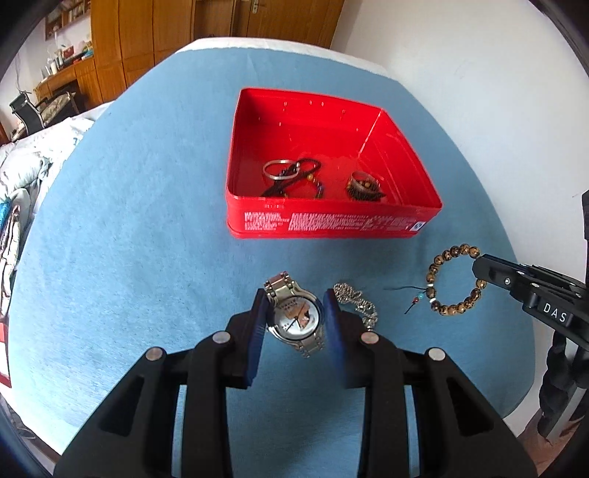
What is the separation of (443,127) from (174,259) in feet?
2.907

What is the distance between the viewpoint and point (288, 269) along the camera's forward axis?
0.228 metres

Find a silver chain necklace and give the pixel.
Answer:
(355, 299)

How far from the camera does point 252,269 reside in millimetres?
221

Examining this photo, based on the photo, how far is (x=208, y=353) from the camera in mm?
67

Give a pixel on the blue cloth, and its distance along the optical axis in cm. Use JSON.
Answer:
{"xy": [129, 220], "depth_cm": 21.5}

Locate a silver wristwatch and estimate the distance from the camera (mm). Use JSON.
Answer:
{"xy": [295, 319], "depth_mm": 112}

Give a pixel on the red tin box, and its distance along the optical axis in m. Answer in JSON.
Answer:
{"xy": [331, 224], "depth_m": 0.231}

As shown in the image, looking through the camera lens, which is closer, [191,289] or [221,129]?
[191,289]

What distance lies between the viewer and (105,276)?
0.178 m

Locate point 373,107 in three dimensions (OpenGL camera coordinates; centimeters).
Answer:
(13.6, 23.3, -32.8)

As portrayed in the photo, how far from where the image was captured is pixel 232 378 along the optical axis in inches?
2.47

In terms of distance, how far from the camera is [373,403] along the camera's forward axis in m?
0.048

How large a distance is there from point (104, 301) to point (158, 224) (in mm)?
108

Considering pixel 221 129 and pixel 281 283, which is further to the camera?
pixel 221 129

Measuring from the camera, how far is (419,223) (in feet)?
0.827

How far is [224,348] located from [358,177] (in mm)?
304

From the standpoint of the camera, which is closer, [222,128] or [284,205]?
[284,205]

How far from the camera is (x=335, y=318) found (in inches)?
3.65

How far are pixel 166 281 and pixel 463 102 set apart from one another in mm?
921

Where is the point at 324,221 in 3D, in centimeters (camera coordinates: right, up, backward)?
(3.0, 2.0, -22.5)
